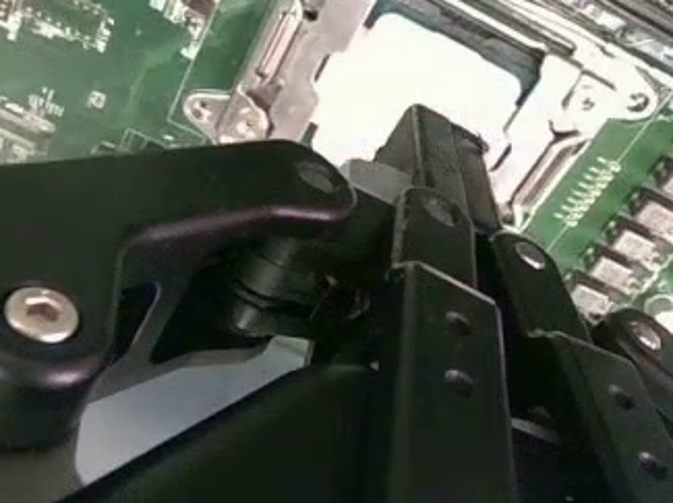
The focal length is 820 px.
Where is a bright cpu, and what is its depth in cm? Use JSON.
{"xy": [421, 67], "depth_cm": 19.6}
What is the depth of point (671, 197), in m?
0.212
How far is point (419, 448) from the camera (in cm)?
7.1
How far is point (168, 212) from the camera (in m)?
0.091
